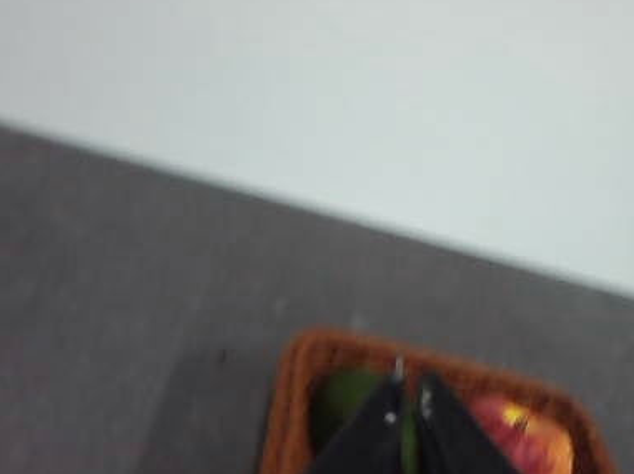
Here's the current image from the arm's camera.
(1) How far is the surface at [456, 258] from me, looking through this camera? A rough figure will do. Tell me briefly.
Solution: The scene depth at the surface at [456, 258] is 782 millimetres.
(2) does the camera sit more than 800 millimetres from the surface at [373, 321]
Yes or no?
Solution: No.
(3) Find the distance between the surface at [460, 346] and the camera. A rough figure will do. Use a full sentence.
Solution: In this image, the depth of the surface at [460, 346] is roughly 626 millimetres.
